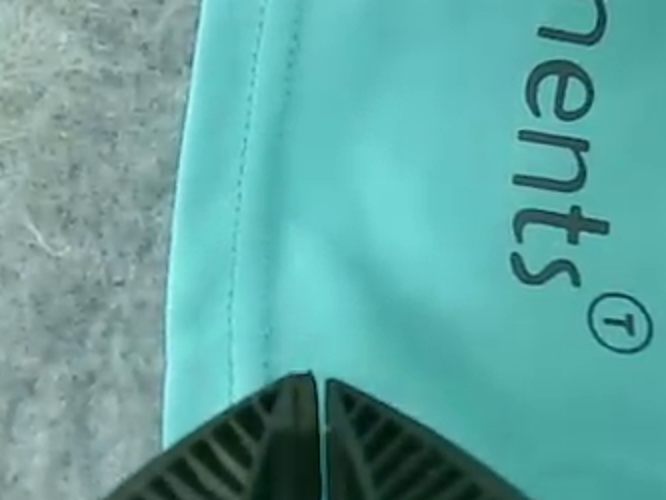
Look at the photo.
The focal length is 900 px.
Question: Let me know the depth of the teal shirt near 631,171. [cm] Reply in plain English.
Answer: The teal shirt near 631,171 lies at roughly 15.5cm from the camera.

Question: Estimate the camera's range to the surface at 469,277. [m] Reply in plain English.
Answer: In this image, the depth of the surface at 469,277 is roughly 0.152m.

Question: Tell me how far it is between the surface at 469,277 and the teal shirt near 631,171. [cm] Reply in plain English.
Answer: The real-world distance between the surface at 469,277 and the teal shirt near 631,171 is approximately 3.4cm.

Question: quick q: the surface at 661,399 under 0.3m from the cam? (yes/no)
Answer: yes

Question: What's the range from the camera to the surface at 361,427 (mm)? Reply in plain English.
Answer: From the lens, the surface at 361,427 is about 119mm away.

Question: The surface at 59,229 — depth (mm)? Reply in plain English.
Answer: Relative to the camera, the surface at 59,229 sits at a depth of 166mm.

